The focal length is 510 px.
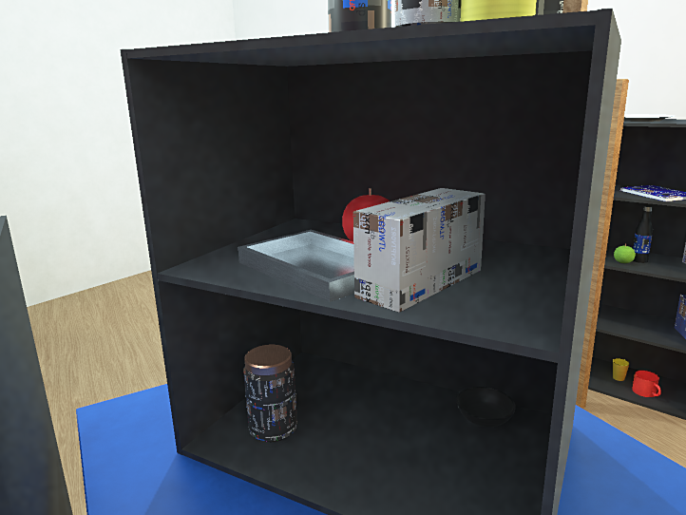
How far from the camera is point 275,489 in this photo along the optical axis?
2.135 ft

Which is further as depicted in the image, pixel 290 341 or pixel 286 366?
pixel 290 341

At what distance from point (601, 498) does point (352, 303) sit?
403mm

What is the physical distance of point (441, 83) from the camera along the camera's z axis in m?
0.714

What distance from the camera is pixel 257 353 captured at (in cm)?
72.6

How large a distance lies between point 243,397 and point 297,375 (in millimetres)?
106

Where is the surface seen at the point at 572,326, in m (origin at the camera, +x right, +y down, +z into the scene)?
(0.185, 0.056, 0.416)

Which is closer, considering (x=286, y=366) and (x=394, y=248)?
(x=394, y=248)

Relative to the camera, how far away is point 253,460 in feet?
2.288

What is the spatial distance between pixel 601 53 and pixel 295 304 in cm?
35.8

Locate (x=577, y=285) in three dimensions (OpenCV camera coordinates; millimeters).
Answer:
(184, 22, 405)

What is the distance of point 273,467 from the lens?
0.682 metres

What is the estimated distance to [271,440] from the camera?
72.5 cm

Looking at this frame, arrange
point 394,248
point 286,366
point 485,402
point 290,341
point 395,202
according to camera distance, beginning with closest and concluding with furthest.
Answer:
point 394,248 → point 395,202 → point 286,366 → point 485,402 → point 290,341

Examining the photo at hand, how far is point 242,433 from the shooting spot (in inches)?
29.60

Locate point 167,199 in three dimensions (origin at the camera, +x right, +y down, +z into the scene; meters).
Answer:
(-0.219, -0.073, 0.640)

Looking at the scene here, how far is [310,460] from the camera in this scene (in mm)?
695

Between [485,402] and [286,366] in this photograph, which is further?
[485,402]

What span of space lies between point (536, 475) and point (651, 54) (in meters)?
2.468

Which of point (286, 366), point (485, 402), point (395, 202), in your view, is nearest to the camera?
point (395, 202)

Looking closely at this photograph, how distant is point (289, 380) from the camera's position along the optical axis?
0.714 metres

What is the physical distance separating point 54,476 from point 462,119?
2.484ft

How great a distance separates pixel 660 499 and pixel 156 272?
2.219 ft
